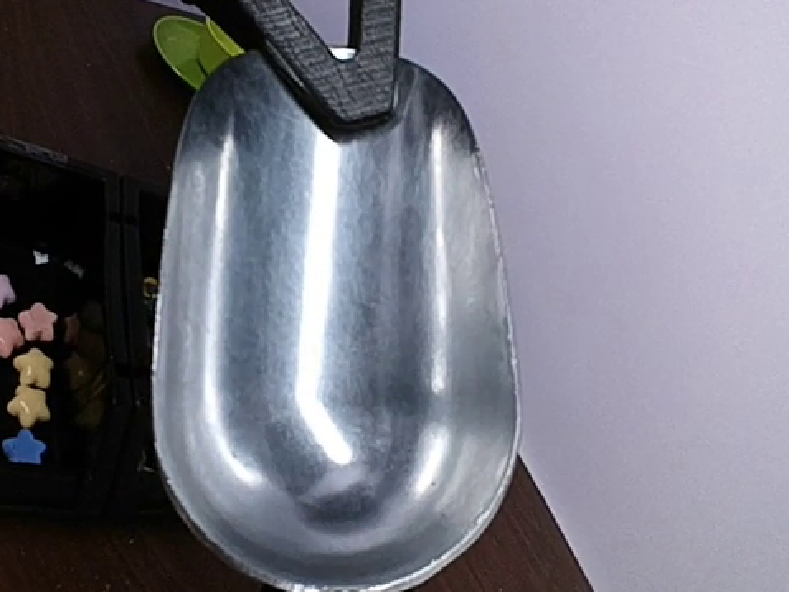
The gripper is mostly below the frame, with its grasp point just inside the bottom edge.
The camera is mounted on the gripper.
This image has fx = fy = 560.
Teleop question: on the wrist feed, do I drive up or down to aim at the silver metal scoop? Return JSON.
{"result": "up"}
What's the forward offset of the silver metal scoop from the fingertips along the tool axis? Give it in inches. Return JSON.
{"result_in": 1.0}
